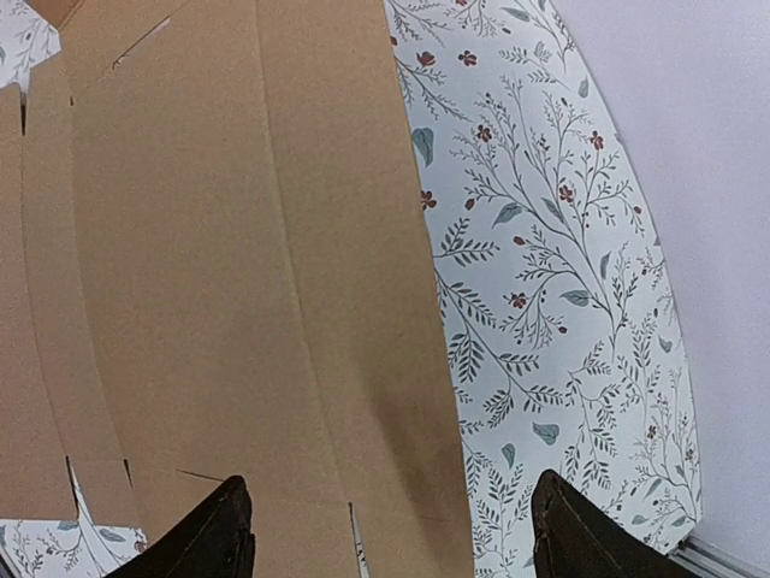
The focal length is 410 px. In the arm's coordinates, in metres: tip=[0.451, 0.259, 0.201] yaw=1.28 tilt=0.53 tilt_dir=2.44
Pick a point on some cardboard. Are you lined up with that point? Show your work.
Cardboard: at (196, 125)
Spot straight below the gripper: (328, 377)
Error right in the image ≈ -0.071 m
Error up in the image ≈ 0.134 m
Image right, in the arm's axes = (cos(yaw), sin(yaw)) = (cos(1.28), sin(1.28)) = (0.287, 0.958)
Image up, in the arm's axes = (-sin(yaw), cos(yaw)) = (-0.958, 0.287)
Move = error right · image right + error up · image up = -0.071 · (0.287, 0.958) + 0.134 · (-0.958, 0.287) = (-0.149, -0.030) m
Target = tip + move = (0.451, 0.259) + (-0.149, -0.030) = (0.302, 0.229) m
Distance to move = √((-0.149)² + (-0.030)²) = 0.152 m
Lined up (within 0.02 m)? 0.152 ≥ 0.02, so no
